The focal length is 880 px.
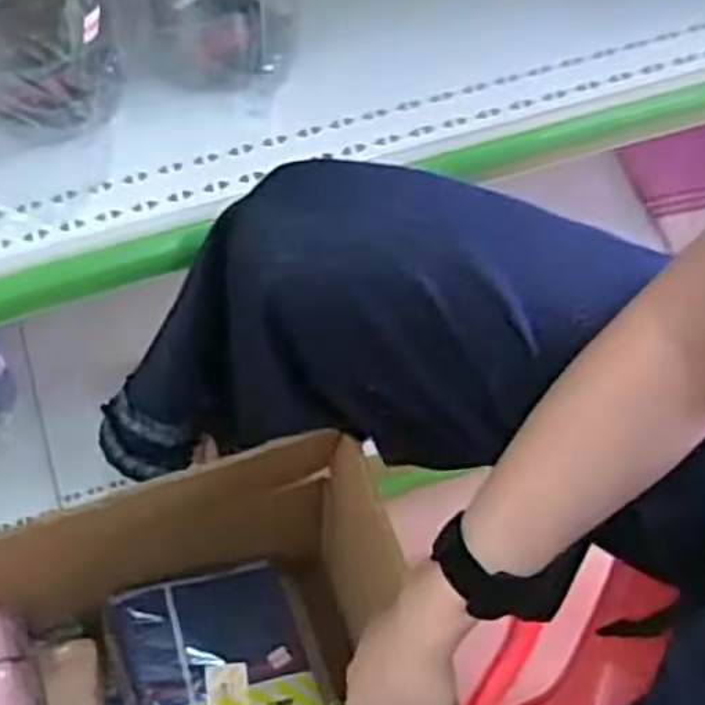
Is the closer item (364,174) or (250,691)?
(364,174)

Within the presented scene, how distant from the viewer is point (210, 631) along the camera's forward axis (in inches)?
33.85

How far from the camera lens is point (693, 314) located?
408 millimetres

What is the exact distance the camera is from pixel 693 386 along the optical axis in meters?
0.43

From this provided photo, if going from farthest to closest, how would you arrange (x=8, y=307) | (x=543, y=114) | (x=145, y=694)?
(x=145, y=694)
(x=543, y=114)
(x=8, y=307)

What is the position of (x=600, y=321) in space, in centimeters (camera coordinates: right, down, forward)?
(12.9, -1.5, 48.4)

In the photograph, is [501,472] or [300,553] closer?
[501,472]

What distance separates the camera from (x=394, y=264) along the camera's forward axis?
1.578ft

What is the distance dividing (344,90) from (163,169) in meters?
0.14

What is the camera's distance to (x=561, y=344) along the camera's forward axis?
0.49 m

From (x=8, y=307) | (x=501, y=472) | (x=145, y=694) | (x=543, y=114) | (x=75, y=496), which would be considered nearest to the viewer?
(x=501, y=472)

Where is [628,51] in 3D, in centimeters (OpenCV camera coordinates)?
(19.7, -21.5, 68.6)

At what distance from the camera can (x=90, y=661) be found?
895 mm

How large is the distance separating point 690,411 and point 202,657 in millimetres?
572

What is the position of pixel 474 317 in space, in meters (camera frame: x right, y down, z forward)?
(0.064, -0.018, 0.485)

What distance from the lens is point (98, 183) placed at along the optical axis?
0.61m

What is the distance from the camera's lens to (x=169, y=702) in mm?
810

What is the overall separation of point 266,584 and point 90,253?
1.532 ft

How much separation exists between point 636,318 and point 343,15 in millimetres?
380

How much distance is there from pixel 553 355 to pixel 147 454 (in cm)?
35.0

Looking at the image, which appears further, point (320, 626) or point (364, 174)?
point (320, 626)

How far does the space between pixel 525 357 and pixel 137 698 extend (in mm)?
552

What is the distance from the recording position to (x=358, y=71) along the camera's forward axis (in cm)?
66.7
